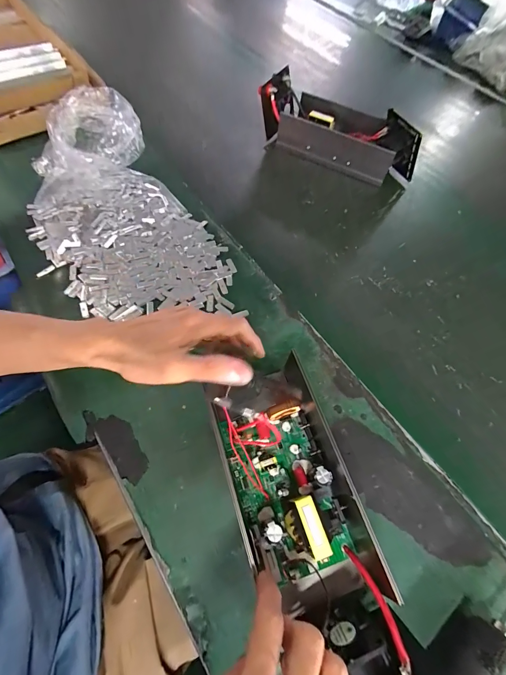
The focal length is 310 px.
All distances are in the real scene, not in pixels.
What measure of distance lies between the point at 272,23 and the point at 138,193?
3.880 ft

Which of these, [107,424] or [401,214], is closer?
[107,424]

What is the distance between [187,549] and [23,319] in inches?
10.39

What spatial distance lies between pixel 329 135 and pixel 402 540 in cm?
59.6

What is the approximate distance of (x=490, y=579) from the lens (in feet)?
0.940

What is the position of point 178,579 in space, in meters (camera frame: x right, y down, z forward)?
(-0.068, 0.220, 0.282)

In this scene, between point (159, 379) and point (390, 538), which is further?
point (390, 538)

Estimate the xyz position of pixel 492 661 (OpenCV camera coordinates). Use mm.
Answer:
(186, 252, 240)

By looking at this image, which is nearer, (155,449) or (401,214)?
(155,449)

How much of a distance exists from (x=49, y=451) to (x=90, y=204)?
1.218ft

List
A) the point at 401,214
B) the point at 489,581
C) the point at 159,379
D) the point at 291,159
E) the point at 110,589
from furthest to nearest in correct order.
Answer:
the point at 291,159 → the point at 401,214 → the point at 110,589 → the point at 489,581 → the point at 159,379

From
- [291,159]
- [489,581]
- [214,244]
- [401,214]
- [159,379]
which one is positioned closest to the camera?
[159,379]

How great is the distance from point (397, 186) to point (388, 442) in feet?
1.515

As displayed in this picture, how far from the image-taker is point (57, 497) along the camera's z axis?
14.51 inches

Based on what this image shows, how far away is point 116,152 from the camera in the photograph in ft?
1.688

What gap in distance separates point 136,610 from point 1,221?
0.555 meters

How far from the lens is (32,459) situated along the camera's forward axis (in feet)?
1.383

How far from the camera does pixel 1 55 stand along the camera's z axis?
21.63 inches

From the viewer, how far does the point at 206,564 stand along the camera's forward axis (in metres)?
0.289

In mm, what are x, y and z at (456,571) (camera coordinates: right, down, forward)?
(191, 219, 290)

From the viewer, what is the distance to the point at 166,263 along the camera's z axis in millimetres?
438

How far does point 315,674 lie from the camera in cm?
17.5

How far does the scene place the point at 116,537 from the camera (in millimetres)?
391
